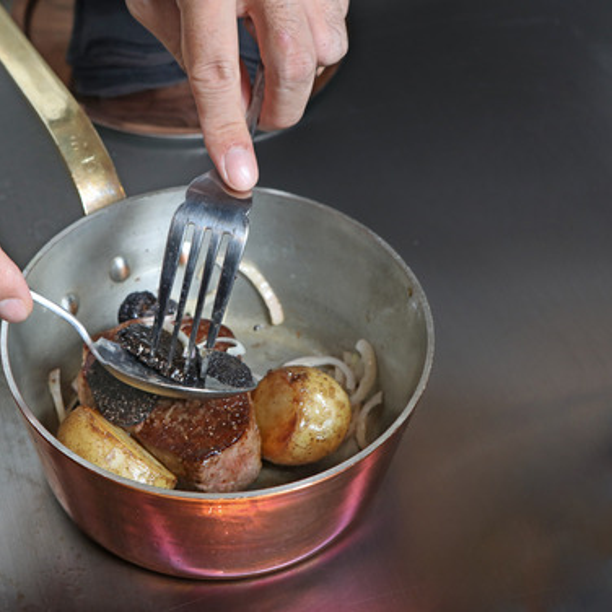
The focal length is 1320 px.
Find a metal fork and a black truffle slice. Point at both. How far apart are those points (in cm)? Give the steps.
Metal fork: at (214, 230), depth: about 45.7 cm
Black truffle slice: at (161, 355), depth: about 47.8 cm
Offset in the image plane: about 4.8 cm
Depth offset = 47.8 - 45.7 = 2.1 cm
Straight-line distance = sqrt(offset in the image plane^2 + depth offset^2) = sqrt(4.8^2 + 2.1^2) = 5.2 cm
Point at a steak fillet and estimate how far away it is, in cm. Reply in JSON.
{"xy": [183, 430], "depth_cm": 46.4}
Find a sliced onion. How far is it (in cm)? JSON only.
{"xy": [326, 363], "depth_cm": 52.1}
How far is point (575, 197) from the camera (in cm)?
59.5
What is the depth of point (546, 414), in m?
0.513
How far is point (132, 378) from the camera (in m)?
0.467
